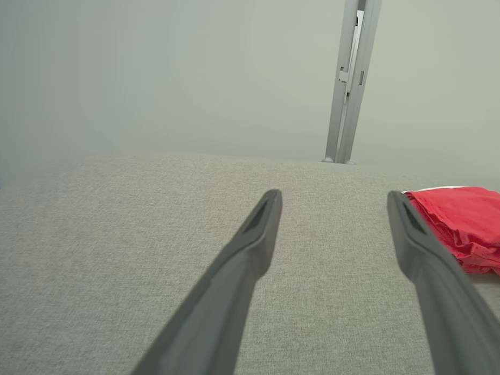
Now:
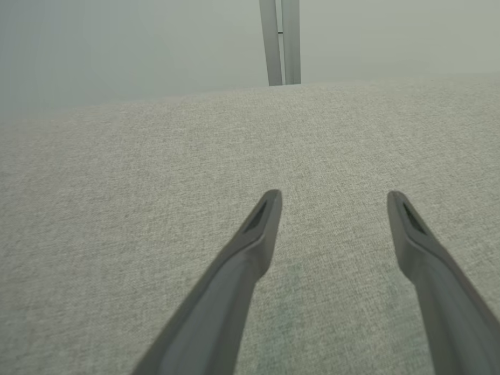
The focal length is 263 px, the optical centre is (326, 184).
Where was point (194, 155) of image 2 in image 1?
[285, 205]
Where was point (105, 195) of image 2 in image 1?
[237, 219]
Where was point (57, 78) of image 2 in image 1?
[179, 123]
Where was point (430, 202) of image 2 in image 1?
hidden
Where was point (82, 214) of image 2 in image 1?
[226, 226]
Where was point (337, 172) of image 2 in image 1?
[368, 233]
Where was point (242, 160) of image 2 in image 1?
[313, 214]
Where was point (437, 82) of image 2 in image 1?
[454, 182]
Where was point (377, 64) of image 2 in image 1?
[415, 152]
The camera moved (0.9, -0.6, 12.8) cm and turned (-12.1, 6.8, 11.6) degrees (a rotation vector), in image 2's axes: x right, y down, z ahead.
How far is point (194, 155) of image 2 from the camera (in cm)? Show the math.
Match in image 1: (285, 205)
Lens distortion: small
With the camera's turn undone = (285, 205) rotated by (12.1, -6.8, -11.6) degrees = (252, 161)
Parallax in x = 252 - 194 = 58 px
Pixels from centre = 252 - 326 = -74 px
Depth = (focal length · move right - pixels from centre · move ahead) / parallax = (263 · 0.9 - (-74) · 12.8) / 58 = (236.7 - (-947.2)) / 58 = 1183.9 / 58 = 20.4 cm
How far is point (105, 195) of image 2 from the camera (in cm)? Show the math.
Match in image 1: (237, 219)
Lens distortion: too large to triangulate
Depth ≈ 16.6 cm
